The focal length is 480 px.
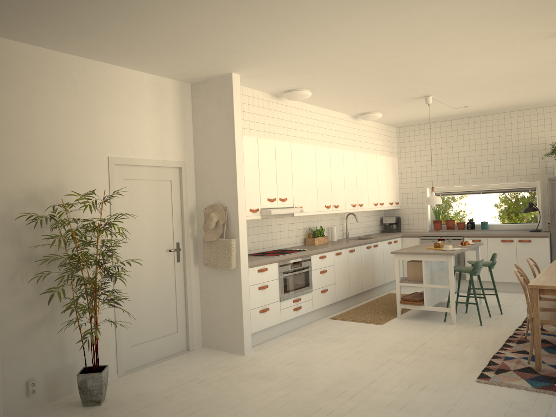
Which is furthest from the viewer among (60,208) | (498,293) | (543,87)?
(498,293)

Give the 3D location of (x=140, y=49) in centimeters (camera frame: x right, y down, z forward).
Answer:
(-117, -133, 412)

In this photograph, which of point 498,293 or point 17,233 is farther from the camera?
point 498,293

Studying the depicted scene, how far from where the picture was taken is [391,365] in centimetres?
443

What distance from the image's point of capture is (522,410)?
337 cm

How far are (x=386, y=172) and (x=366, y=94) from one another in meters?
2.73

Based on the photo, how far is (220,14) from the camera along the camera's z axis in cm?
345

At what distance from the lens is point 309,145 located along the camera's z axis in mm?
6604

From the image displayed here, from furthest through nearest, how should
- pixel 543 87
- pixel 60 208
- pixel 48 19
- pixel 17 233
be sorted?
1. pixel 543 87
2. pixel 60 208
3. pixel 17 233
4. pixel 48 19

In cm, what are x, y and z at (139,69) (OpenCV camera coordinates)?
(-135, -132, 470)

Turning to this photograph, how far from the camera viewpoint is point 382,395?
147 inches

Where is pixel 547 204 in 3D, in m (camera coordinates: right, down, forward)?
(4.28, -0.01, 7.65)

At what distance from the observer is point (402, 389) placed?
386cm

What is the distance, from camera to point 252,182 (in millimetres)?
5568

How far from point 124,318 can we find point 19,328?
0.99 meters

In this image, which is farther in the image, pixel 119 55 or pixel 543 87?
pixel 543 87

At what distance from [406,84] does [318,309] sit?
119 inches

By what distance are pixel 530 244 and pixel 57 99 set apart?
6.72 m

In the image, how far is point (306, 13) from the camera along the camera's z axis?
3502 millimetres

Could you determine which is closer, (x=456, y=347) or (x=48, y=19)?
(x=48, y=19)

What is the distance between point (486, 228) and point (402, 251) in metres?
2.89

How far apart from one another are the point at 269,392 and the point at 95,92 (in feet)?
9.93

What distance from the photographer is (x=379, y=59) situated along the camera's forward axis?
4729 millimetres
